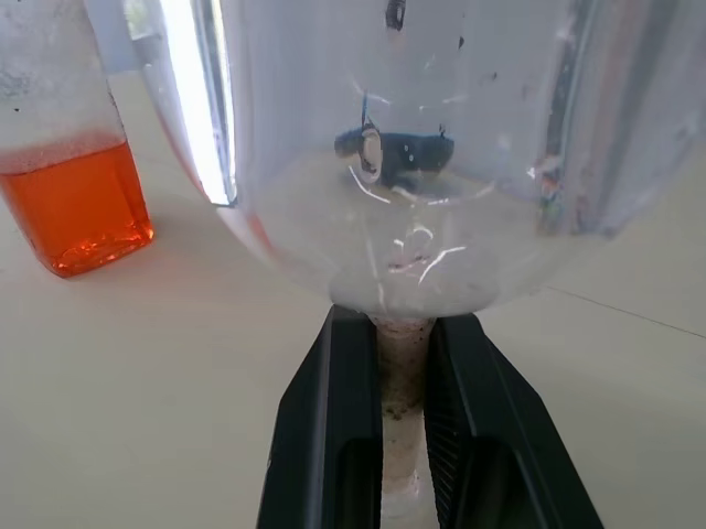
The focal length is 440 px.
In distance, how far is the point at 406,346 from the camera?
0.244ft

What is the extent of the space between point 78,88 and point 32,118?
0.02m

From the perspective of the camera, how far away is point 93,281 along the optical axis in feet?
0.68

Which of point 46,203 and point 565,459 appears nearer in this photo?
point 565,459

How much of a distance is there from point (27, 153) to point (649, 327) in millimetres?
271

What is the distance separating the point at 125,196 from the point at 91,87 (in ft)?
0.17

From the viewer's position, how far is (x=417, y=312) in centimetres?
7.3

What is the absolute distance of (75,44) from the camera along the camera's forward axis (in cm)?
18.4

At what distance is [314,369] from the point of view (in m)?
0.07

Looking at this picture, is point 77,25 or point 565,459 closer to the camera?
point 565,459

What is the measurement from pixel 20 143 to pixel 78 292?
0.07m

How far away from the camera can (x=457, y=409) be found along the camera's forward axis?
63mm

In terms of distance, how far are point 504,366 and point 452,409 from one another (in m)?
0.01

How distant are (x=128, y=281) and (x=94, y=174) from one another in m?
0.06

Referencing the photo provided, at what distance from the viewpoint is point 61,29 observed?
17.7 centimetres

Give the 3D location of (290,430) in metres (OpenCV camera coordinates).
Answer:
(-0.008, 0.023, 0.061)

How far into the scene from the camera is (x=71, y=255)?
21.1 cm

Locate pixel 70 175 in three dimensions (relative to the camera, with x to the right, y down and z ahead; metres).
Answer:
(-0.131, -0.043, 0.202)

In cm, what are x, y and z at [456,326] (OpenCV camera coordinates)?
(1.8, 1.0, 7.3)

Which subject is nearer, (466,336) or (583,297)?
(466,336)

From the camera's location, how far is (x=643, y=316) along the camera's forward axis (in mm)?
173
